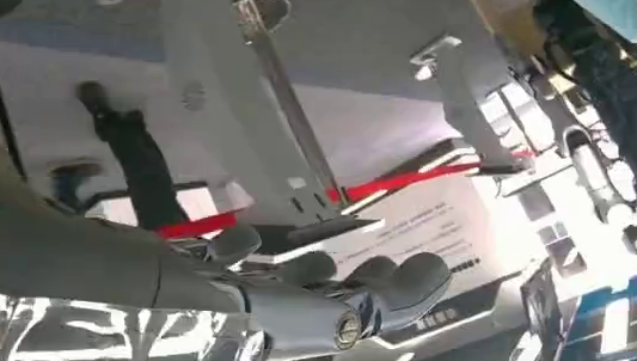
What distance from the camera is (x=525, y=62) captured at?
1931 millimetres

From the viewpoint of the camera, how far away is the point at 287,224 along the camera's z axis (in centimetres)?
130.7

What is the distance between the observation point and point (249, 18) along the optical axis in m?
2.06

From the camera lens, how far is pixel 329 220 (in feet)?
4.55

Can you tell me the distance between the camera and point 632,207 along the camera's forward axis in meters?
1.84

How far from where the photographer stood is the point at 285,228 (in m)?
1.30
